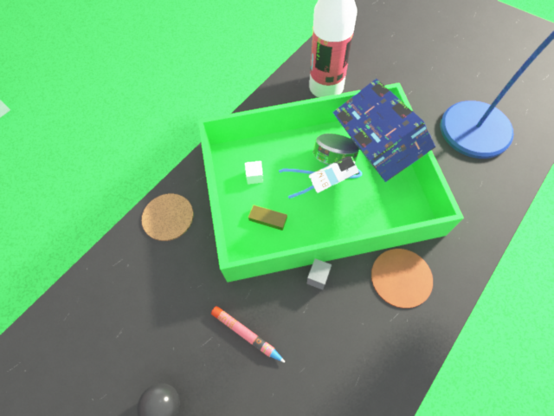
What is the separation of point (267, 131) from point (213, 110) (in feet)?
4.15

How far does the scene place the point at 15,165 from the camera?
1.84 meters

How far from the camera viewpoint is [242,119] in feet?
2.40

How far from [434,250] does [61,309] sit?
0.66 metres

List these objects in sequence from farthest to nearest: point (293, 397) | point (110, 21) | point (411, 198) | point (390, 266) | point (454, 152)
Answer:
point (110, 21), point (454, 152), point (411, 198), point (390, 266), point (293, 397)

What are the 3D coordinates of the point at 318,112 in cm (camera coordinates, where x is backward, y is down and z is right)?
(-76.2, -19.2, 8.4)

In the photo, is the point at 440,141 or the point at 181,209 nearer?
the point at 181,209

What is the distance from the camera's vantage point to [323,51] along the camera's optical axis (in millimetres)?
723

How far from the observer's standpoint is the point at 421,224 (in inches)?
24.15

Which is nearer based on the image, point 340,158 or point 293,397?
point 293,397

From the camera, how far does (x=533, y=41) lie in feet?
2.93

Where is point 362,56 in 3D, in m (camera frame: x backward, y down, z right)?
(-0.886, -0.353, 0.199)

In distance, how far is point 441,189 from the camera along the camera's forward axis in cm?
65.3

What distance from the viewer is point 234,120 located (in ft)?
2.40

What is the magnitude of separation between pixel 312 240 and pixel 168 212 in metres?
0.28

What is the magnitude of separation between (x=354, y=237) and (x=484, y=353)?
44.94 inches

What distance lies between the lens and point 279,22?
224.0cm
